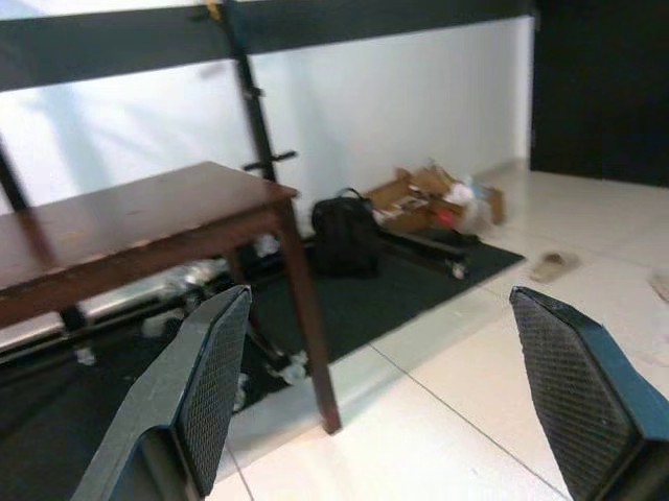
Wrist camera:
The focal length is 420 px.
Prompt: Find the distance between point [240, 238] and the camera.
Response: 81.7cm

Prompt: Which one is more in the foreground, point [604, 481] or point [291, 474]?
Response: point [604, 481]

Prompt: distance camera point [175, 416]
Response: 7.2cm

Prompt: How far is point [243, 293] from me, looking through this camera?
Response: 10.7cm

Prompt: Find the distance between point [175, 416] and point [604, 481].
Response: 7.5cm

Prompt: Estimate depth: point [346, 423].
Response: 108.7cm

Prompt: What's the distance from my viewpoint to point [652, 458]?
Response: 7.7cm

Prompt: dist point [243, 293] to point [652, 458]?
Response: 8.9cm

